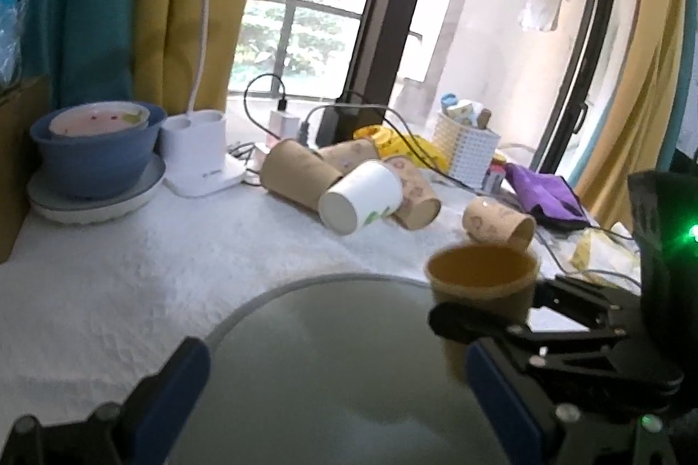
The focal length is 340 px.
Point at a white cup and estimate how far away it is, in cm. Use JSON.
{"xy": [366, 195], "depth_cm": 35.4}
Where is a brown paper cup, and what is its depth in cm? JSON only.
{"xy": [293, 173], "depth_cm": 37.4}
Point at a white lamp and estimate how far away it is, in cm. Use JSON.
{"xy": [202, 168], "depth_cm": 38.8}
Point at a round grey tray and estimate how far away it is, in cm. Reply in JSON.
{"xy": [333, 450], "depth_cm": 17.6}
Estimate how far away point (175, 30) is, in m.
0.298
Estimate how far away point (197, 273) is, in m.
0.271
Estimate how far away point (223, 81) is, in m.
0.385
